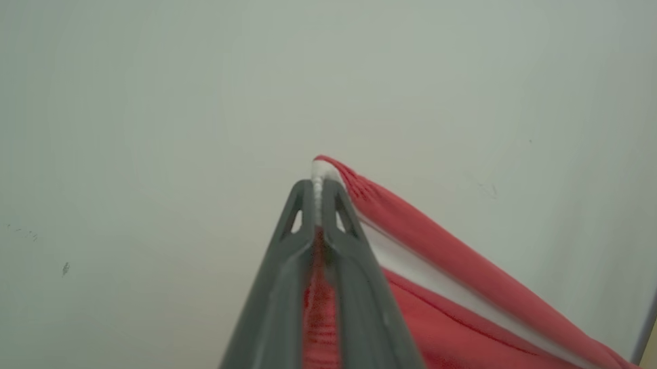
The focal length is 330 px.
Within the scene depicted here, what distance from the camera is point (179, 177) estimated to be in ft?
1.151

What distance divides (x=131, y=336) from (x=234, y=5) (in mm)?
407

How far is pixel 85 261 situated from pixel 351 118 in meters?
0.342

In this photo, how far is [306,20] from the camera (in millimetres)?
400

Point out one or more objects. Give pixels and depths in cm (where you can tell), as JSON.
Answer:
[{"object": "pale wall", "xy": [74, 93], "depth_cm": 30.4}, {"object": "garment", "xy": [446, 357]}]

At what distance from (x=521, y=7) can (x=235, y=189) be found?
0.527 metres

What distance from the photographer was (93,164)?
12.42 inches

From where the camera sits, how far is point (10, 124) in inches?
8.98

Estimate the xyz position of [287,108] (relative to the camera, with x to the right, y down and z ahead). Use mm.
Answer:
(-50, -93, 395)

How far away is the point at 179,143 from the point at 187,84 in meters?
0.070

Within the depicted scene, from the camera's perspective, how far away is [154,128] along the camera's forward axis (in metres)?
0.342

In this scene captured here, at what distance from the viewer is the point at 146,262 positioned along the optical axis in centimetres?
35.7

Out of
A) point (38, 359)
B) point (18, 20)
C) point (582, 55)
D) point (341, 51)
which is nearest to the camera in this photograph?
point (38, 359)

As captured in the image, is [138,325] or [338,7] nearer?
[138,325]

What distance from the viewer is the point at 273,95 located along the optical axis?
0.390 meters

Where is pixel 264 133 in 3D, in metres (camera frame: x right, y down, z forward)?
(-0.077, -0.062, 0.389)

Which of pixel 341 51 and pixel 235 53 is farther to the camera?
pixel 341 51

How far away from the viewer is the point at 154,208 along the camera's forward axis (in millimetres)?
347
